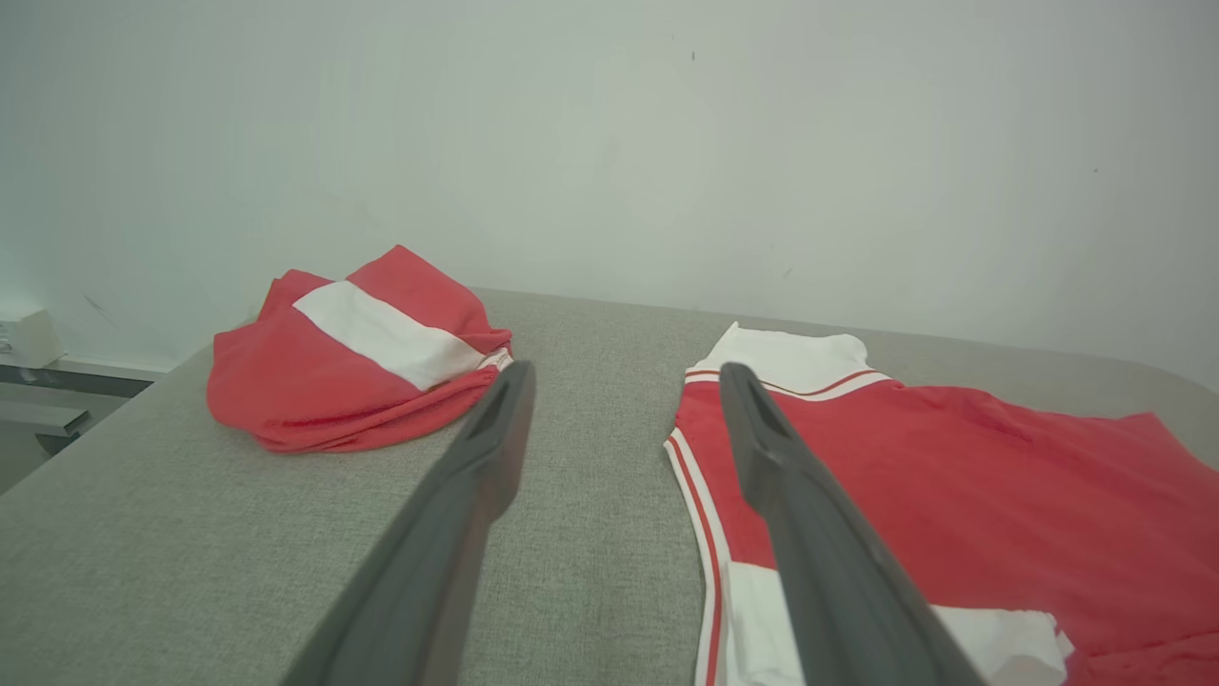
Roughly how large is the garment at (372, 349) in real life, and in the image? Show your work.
True span: about 17.7 cm
Edges: (207, 387), (488, 323)
Span in pixels = sqrt((488 - 207)^2 + (387 - 323)^2) = 288 px
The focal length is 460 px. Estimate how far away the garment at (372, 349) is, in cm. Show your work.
Distance = focal length * true span / span in pixels = 460 * 17.7 / 288 = 28.3 cm
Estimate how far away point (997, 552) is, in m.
0.24
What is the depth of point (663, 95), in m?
0.56
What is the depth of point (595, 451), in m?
0.28
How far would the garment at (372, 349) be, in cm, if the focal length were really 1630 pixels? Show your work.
Distance = focal length * true span / span in pixels = 1630 * 17.7 / 288 = 100.2 cm
